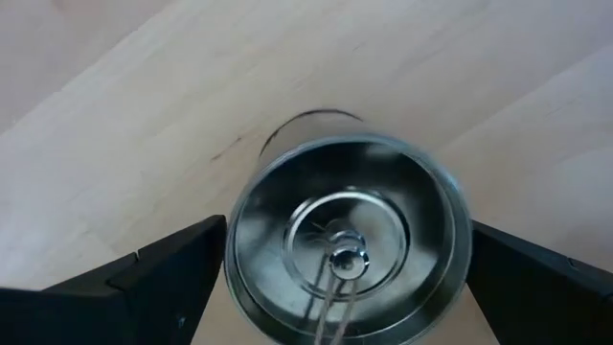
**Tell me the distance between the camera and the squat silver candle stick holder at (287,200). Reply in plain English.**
The squat silver candle stick holder at (287,200) sits about 8.9cm away.

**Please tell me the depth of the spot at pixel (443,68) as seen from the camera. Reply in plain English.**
It's 16.3cm away.

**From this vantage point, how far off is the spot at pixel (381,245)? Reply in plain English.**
I'd estimate 9.3cm.

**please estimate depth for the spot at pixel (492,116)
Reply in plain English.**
Estimated at 17.1cm.

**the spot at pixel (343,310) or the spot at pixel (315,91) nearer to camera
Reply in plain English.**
I'd say the spot at pixel (343,310).

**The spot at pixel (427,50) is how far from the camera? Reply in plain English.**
16.1cm.

